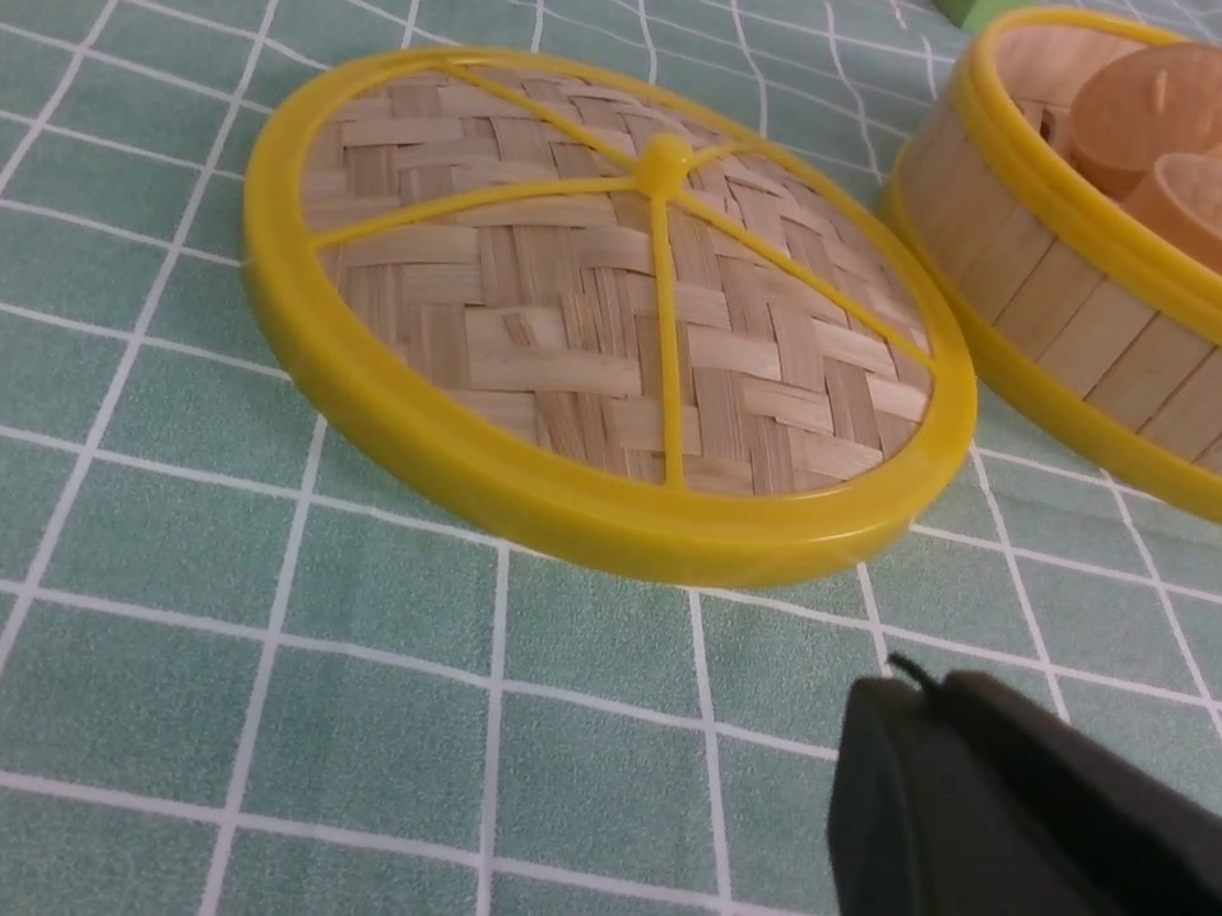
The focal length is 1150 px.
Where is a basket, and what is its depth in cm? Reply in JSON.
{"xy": [1054, 316], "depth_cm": 34.9}
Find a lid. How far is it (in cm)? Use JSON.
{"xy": [621, 303], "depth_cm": 29.8}
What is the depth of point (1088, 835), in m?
0.09
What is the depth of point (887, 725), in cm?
10.4
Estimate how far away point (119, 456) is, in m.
0.26
